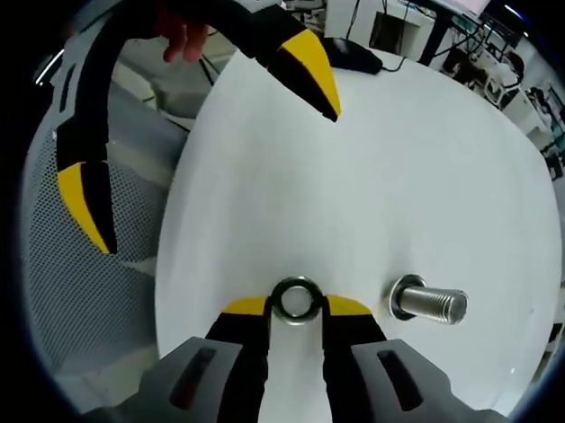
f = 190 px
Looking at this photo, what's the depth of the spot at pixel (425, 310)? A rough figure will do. 7 centimeters
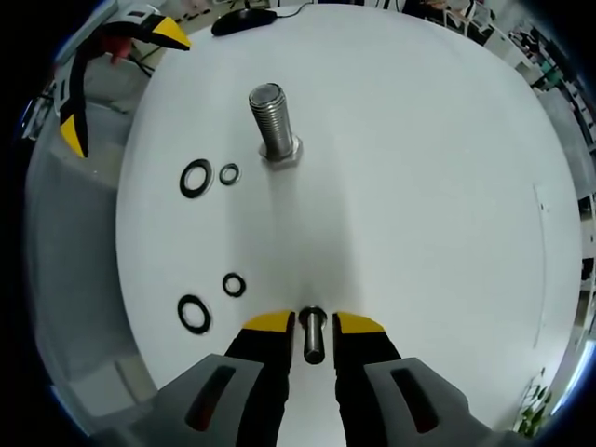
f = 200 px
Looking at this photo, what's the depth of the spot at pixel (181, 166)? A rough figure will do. 15 centimeters
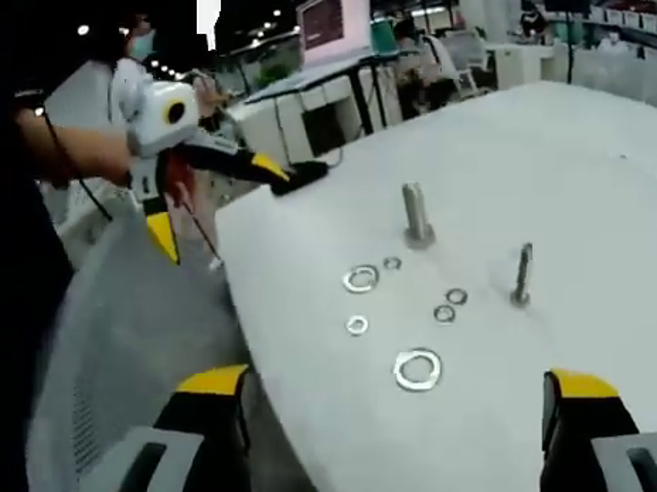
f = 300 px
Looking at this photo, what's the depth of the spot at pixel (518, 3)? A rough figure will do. 191 centimeters
